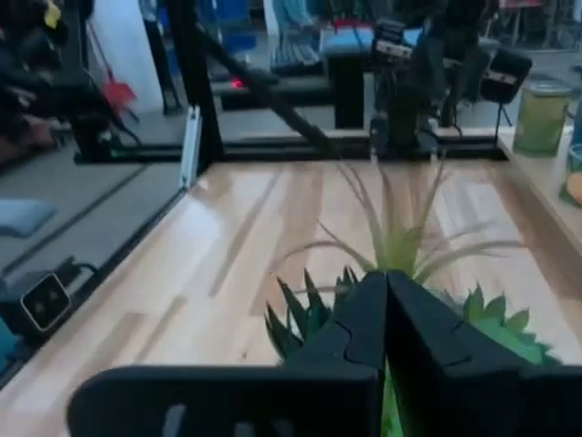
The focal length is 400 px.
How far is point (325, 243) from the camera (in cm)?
48.7
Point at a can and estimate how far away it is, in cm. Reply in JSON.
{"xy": [546, 95], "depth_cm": 56.4}
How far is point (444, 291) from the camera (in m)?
0.39
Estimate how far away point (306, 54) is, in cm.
129.0
